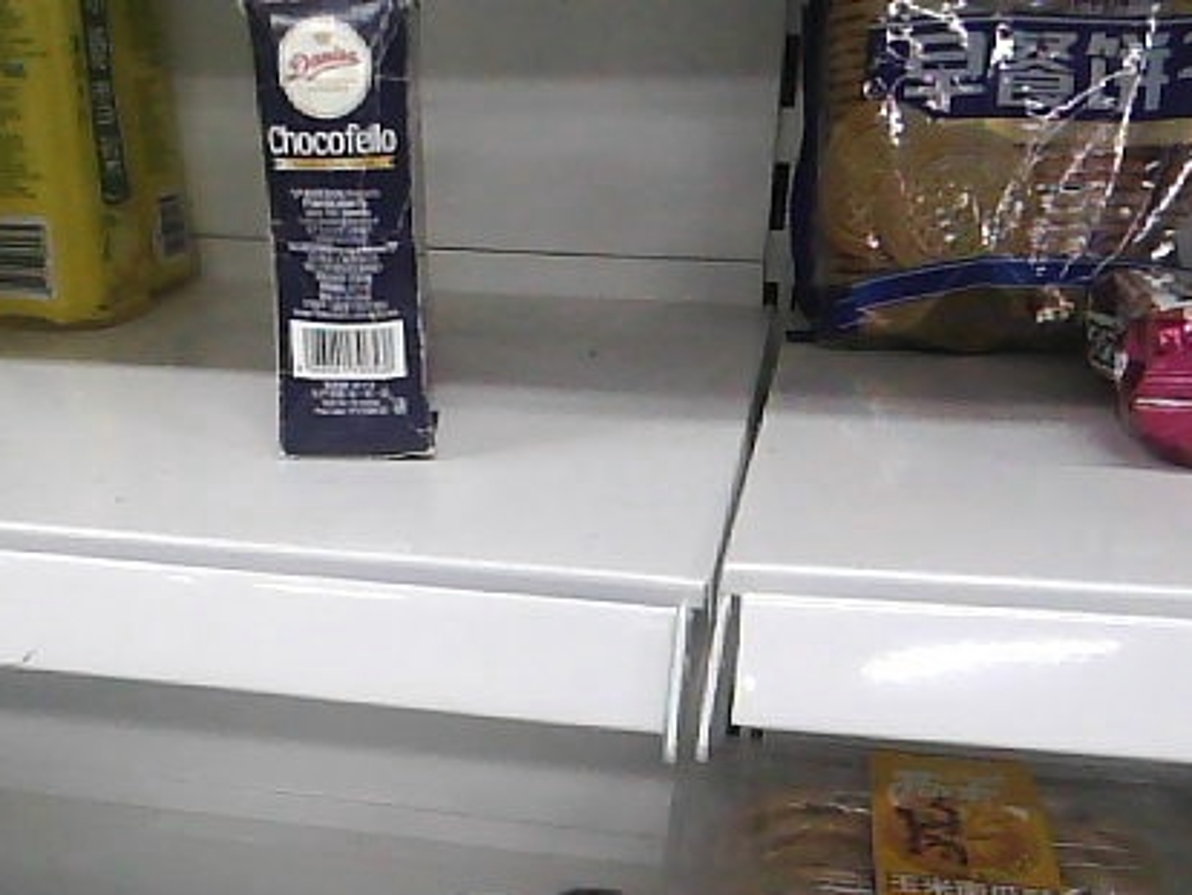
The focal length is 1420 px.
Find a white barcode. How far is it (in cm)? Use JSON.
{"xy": [329, 352], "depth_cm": 38.7}
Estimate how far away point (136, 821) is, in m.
0.80
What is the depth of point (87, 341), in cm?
54.3
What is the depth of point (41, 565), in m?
0.34
